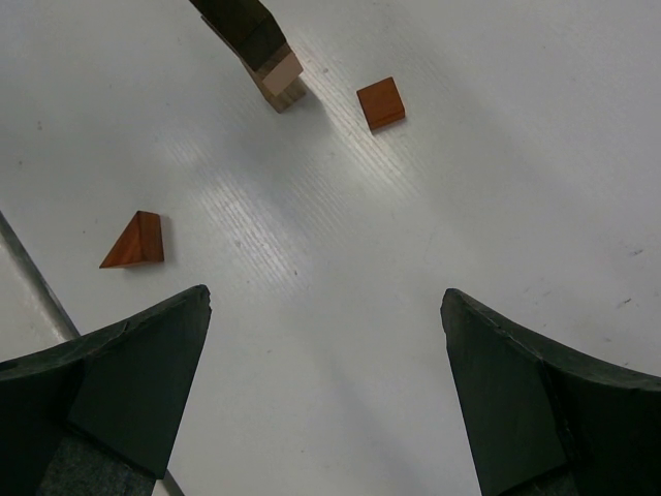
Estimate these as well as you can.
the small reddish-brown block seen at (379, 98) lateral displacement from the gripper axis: 35 mm right.
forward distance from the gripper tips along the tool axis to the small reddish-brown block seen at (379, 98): 204 mm.
